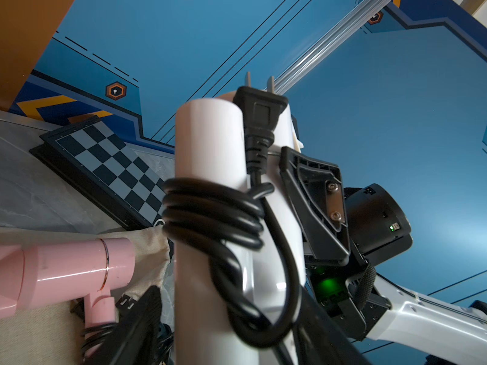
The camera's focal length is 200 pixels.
(1) As the picture shows it, must the pink hair dryer near (14, 279) be moved right or left so that it lines up with the unmoving gripper?
Solution: right
(2) Sideways direction to move the gripper toward the beige cloth near (38, 336)?
Solution: left
(3) vertically in the picture, does the pink hair dryer near (14, 279) go down or up to reach the beige cloth near (38, 336)?
Solution: down
